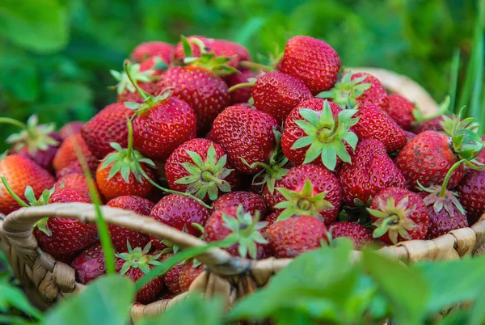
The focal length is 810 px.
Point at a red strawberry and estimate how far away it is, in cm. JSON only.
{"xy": [306, 193], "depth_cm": 36.7}
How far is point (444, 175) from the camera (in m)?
0.392
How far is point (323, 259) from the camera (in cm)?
28.8
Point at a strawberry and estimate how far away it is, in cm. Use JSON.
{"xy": [318, 133], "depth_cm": 38.3}
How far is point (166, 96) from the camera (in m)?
0.413
